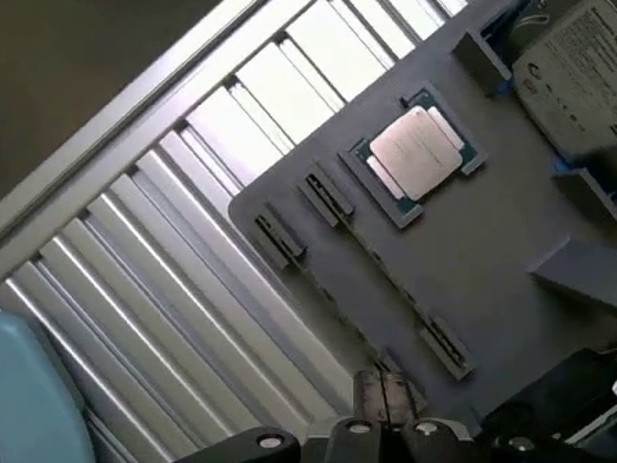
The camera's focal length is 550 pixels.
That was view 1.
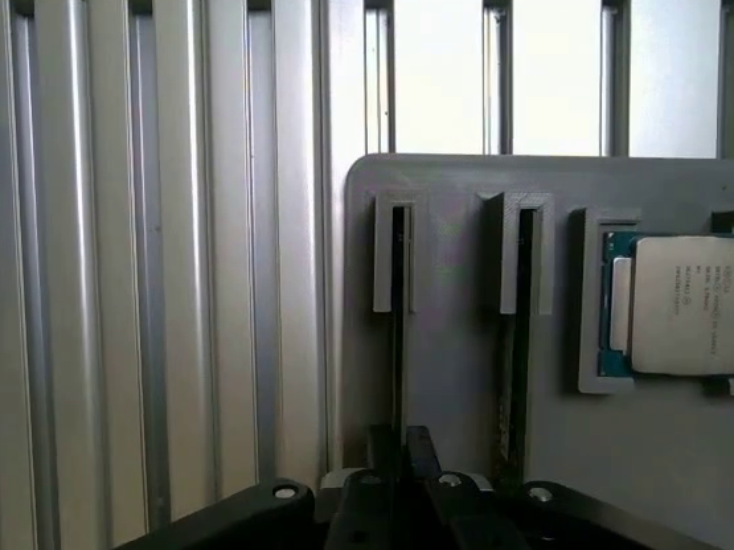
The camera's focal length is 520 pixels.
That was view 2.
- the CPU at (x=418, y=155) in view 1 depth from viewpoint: 30.0 centimeters
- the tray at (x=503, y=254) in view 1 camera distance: 31.4 centimeters
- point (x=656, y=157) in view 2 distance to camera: 17.9 centimeters
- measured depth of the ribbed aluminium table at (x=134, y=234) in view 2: 18.2 centimeters
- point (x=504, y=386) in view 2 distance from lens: 16.8 centimeters
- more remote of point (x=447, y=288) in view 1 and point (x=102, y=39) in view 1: point (x=102, y=39) in view 1
